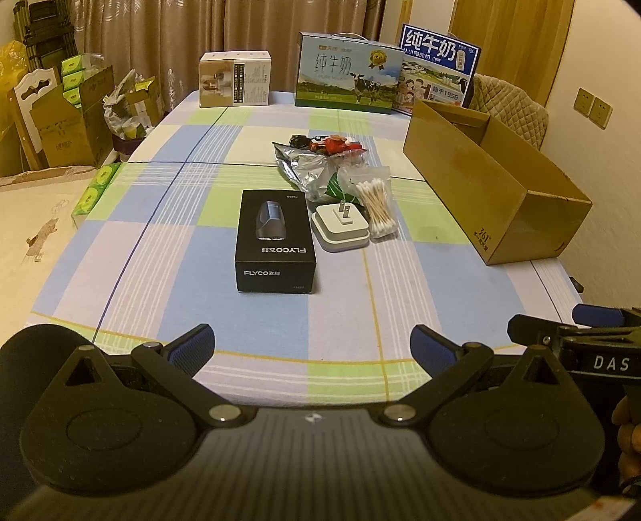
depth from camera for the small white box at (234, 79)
About 629 mm.
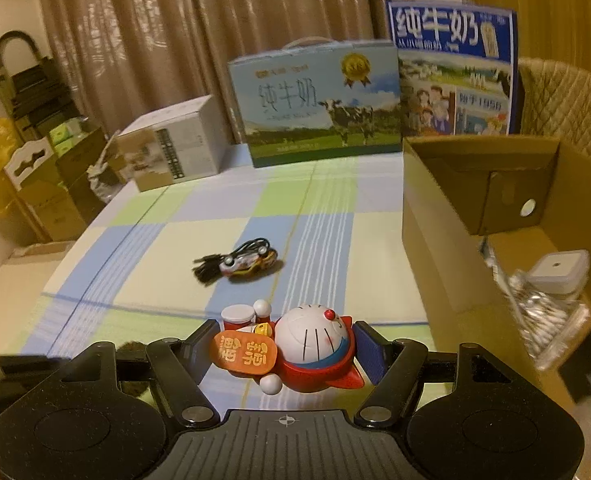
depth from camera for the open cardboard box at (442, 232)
About 190 mm.
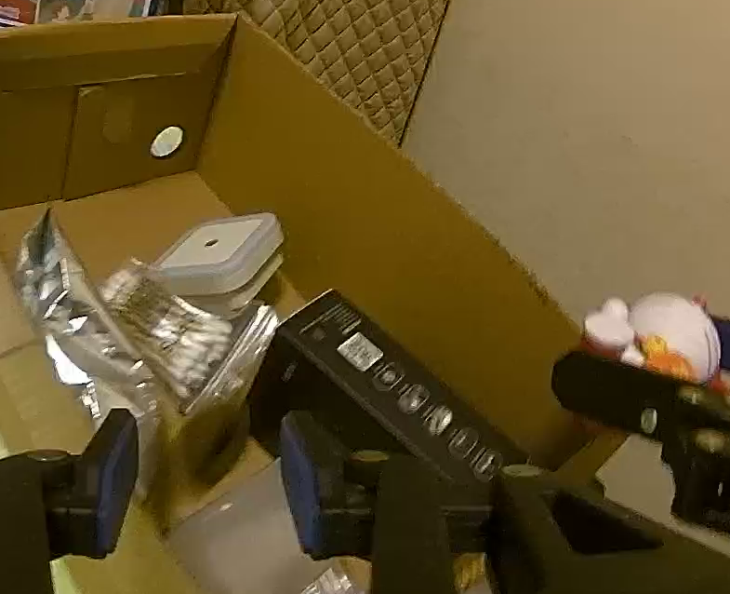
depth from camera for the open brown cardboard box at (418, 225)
About 354 mm.
